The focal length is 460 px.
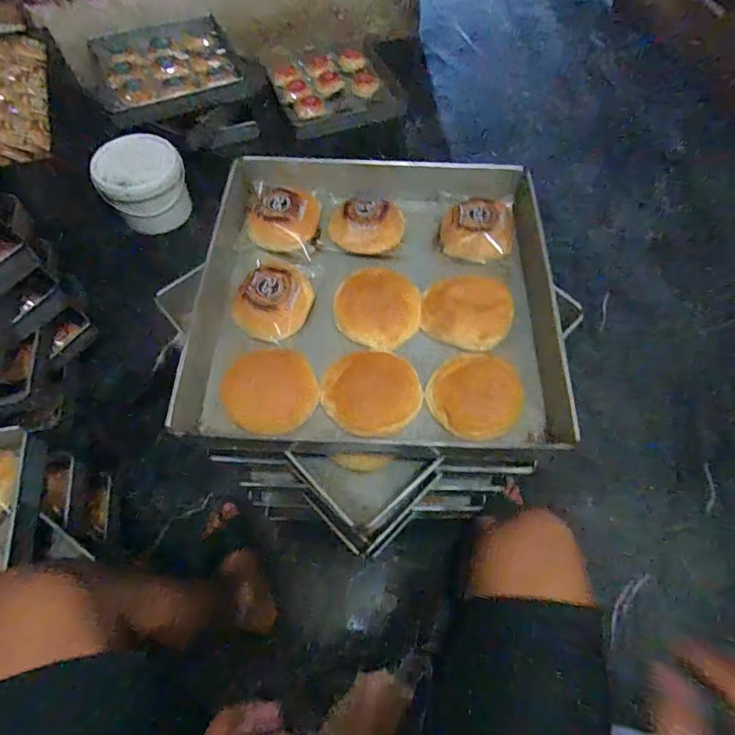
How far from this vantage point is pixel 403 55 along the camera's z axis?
174.3 centimetres

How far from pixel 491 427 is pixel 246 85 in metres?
1.53

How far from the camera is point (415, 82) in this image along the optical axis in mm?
1753

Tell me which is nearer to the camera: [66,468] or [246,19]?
[66,468]

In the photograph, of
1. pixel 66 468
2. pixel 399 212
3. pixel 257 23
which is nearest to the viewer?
pixel 399 212

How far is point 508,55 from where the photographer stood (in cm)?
182.3

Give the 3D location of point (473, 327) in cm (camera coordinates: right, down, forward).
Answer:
(12.7, -4.7, 54.6)

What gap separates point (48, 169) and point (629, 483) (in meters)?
1.79

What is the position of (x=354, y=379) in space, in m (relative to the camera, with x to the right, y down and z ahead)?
(-0.015, 0.014, 0.520)

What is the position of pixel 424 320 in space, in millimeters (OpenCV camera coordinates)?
(71, -60, 573)

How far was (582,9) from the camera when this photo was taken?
1887 millimetres

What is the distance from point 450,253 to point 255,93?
1282mm

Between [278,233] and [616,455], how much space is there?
0.90 metres

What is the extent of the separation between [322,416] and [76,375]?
32.13 inches

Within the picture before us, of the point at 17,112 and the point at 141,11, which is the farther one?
the point at 141,11

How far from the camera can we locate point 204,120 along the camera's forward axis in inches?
58.17

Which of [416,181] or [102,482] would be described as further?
[416,181]

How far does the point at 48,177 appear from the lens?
4.445 feet

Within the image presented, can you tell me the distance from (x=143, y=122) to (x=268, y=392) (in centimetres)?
133.2

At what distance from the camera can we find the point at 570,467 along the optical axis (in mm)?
1128

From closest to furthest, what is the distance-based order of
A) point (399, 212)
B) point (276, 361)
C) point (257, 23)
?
1. point (276, 361)
2. point (399, 212)
3. point (257, 23)

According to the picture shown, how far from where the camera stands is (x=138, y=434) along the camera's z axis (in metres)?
0.87

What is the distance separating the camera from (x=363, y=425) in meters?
0.50
